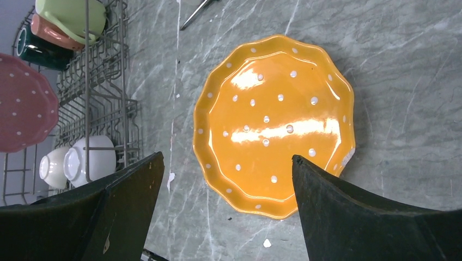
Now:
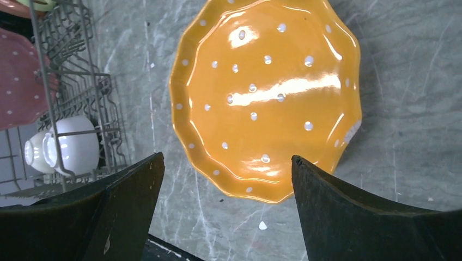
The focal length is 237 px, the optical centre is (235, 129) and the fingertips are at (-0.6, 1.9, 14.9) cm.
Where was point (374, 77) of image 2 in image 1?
[365, 116]
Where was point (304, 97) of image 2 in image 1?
[309, 129]
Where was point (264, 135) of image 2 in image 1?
[274, 159]
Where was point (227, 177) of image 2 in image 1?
[238, 195]
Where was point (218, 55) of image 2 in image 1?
[239, 91]
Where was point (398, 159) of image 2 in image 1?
[385, 183]
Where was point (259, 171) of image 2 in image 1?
[267, 190]
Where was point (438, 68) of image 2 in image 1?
[413, 112]
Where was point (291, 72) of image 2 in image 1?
[299, 108]
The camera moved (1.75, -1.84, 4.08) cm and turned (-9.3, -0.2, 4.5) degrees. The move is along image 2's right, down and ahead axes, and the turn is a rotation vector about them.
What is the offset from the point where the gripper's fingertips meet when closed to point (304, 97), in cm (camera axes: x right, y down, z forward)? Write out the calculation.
In image 1: (309, 129)
Lens distortion: small
With the camera's turn undone = (309, 129) rotated by (9.3, 0.2, -4.5) degrees = (309, 84)
Parallax in y = 84 - 97 = -13 px
Pixels from centre = 84 - 129 = -45 px
Depth = (focal length * move down - pixels from centre * move ahead) / parallax = (237 * (-1.84) - (-45) * 4.08) / (-13) = (-436.08 - (-183.6)) / (-13) = -252.48 / (-13) = 19.4 cm
Right of the camera = (x - centre x) * depth / focal length = (304 - 235) * 19.4 / 237 = 5.6 cm
Down from the camera = (y - centre y) * depth / focal length = (97 - 129) * 19.4 / 237 = -2.6 cm
Offset = (right, down, depth) - fingertips = (5.6, -2.6, 19.4) - (-0.6, 1.9, 14.9) = (6.2, -4.5, 4.5) cm
Would closing now pinch that exact spot? no
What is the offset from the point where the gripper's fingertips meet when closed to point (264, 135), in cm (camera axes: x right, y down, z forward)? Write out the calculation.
In image 1: (274, 159)
Lens distortion: small
With the camera's turn undone = (274, 159) rotated by (9.3, 0.2, -4.5) degrees = (275, 117)
Parallax in y = 117 - 135 = -18 px
Pixels from centre = 117 - 129 = -12 px
Depth = (focal length * move down - pixels from centre * move ahead) / parallax = (237 * (-1.84) - (-12) * 4.08) / (-18) = (-436.08 - (-48.96)) / (-18) = -387.12 / (-18) = 21.5 cm
Right of the camera = (x - centre x) * depth / focal length = (264 - 235) * 21.5 / 237 = 2.6 cm
Down from the camera = (y - centre y) * depth / focal length = (135 - 129) * 21.5 / 237 = 0.5 cm
Offset = (right, down, depth) - fingertips = (2.6, 0.5, 21.5) - (-0.6, 1.9, 14.9) = (3.2, -1.4, 6.6) cm
Would closing now pinch that exact spot? no
